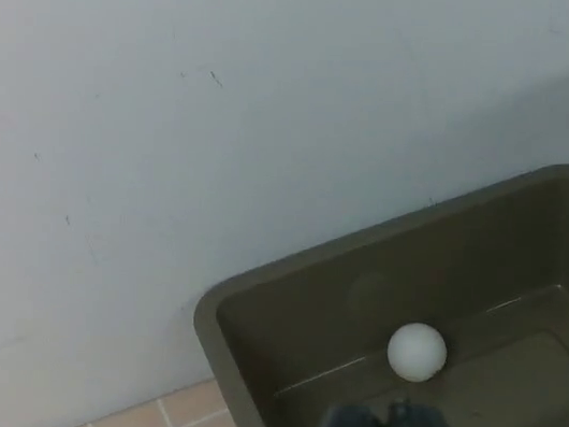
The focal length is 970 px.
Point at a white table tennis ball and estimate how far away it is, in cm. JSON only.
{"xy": [414, 345], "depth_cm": 64.7}
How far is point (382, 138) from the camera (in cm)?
61.2
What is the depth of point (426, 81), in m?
0.598
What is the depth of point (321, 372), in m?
0.674
